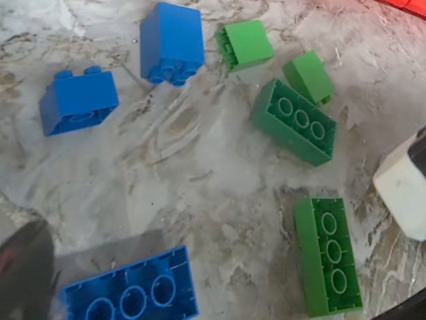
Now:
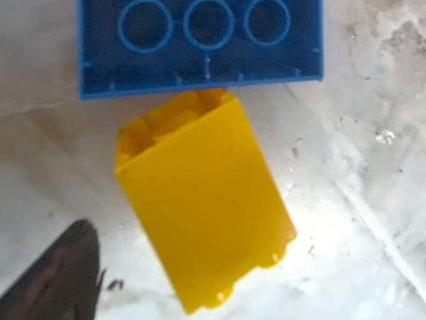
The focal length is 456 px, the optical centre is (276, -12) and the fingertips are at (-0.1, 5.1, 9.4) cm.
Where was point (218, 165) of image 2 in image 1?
out of view
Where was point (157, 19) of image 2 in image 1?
[106, 309]
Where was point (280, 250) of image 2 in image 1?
out of view
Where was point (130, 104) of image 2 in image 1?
out of view
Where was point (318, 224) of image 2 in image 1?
out of view
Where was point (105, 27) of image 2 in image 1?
out of view
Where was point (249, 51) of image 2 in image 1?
[156, 313]
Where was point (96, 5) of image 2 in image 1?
[74, 311]
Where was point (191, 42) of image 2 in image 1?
[125, 317]
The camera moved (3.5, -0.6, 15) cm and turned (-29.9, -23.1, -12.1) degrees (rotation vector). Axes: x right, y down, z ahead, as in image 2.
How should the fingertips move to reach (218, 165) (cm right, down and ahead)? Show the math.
Same point in image 1: out of view, so can't triangulate
Estimated depth ~ 11.1 cm
Right of the camera ~ -1.4 cm
Down from the camera ~ 4.0 cm
Offset = (right, down, depth) - fingertips = (-1.4, 4.0, 11.1) - (-0.1, 5.1, 9.4) = (-1.3, -1.1, 1.7) cm
Between the fingers? no
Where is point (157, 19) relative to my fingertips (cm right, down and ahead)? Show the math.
Same point in image 1: (106, 309)
Lens distortion: small
Without the rotation = (106, 309) rotated by (29.9, 23.1, 12.1) degrees = (284, 5)
Disparity in x = 284 - 157 = 127 px
Pixels from centre = 284 - 276 = 8 px
Depth = (focal length * move right - pixels from centre * move ahead) / disparity = (456 * 3.5 - 8 * 15) / 127 = (1596 - 120) / 127 = 1476 / 127 = 11.6 cm
Right of the camera = (x - centre x) * depth / focal length = (157 - 276) * 11.6 / 456 = -3.0 cm
Down from the camera = (y - centre y) * depth / focal length = (19 - (-12)) * 11.6 / 456 = 0.8 cm
Offset = (right, down, depth) - fingertips = (-3.0, 0.8, 11.6) - (-0.1, 5.1, 9.4) = (-2.9, -4.3, 2.2) cm
Between the fingers? no
